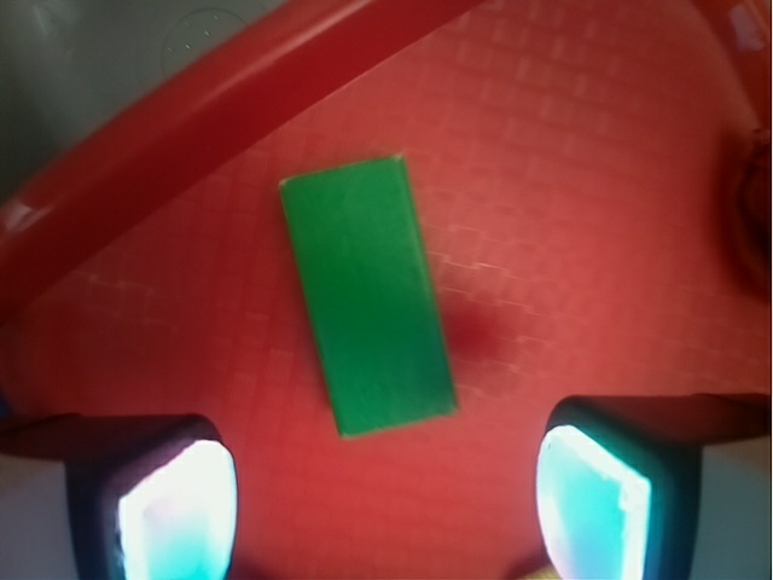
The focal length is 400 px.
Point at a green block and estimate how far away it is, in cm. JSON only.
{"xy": [368, 291], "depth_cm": 9.0}
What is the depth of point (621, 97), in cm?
10.3
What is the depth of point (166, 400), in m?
0.104
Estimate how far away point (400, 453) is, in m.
0.108
